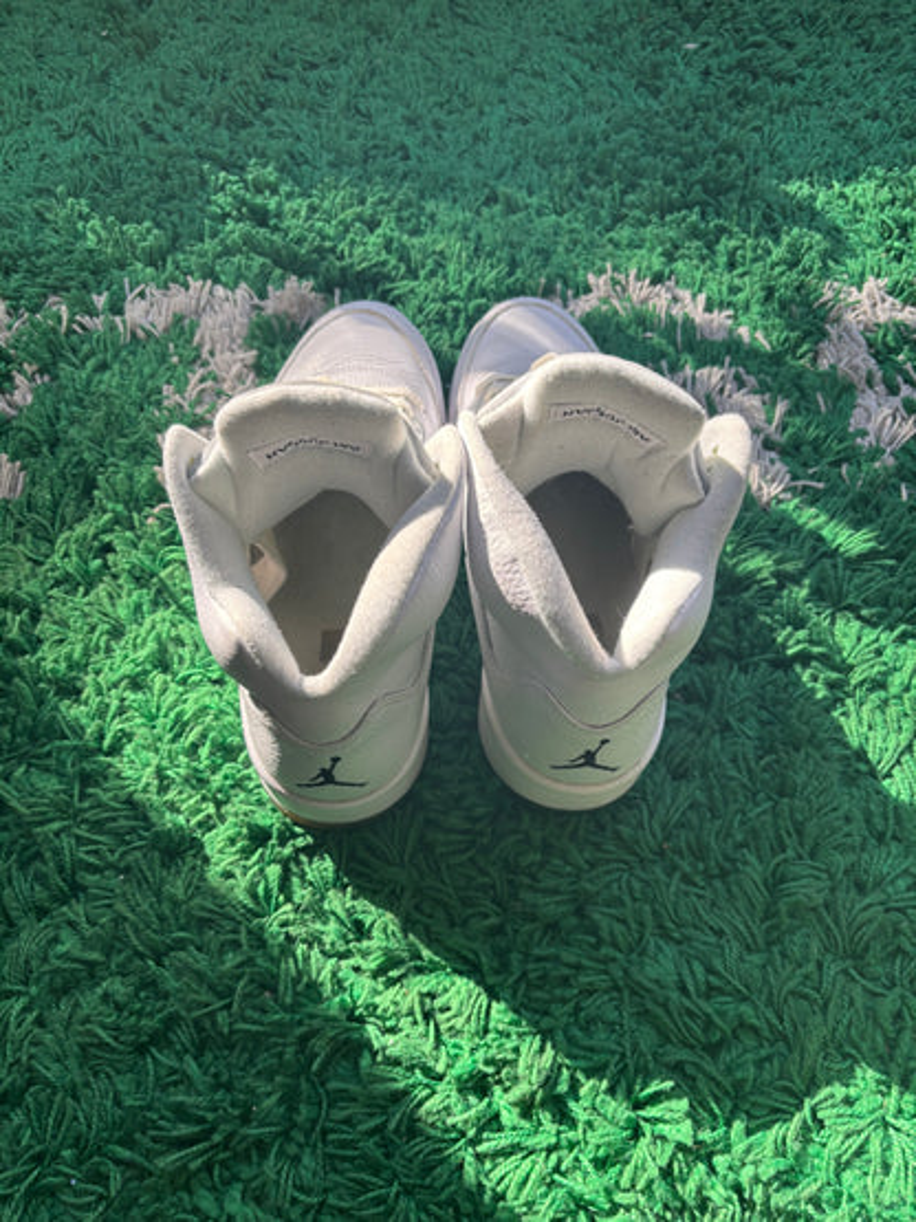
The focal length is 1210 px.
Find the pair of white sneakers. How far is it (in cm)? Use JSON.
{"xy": [390, 536], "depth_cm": 51.6}
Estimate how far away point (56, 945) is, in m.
0.562
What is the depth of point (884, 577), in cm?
66.7
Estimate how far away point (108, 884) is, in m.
0.575
